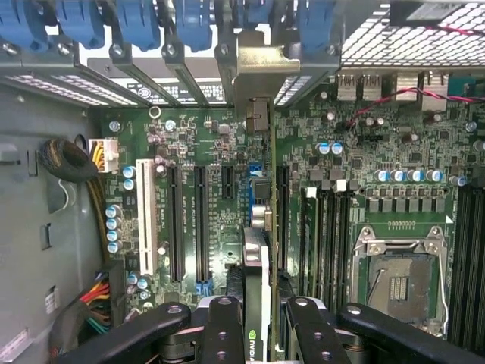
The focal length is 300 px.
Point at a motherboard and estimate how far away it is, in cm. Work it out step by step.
Position in the image: (369, 183)
Endpoints: (106, 190), (456, 219)
Span in the image = √((456 − 106)² + (219 − 190)²) = 351 px
Physical span ≈ 27.5 cm
Distance = focal length × physical span ÷ span in the image = 300 × 27.5 ÷ 351 = 23.5 cm
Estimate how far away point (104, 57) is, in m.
0.118
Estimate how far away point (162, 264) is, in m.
0.234
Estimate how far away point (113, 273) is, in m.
0.216
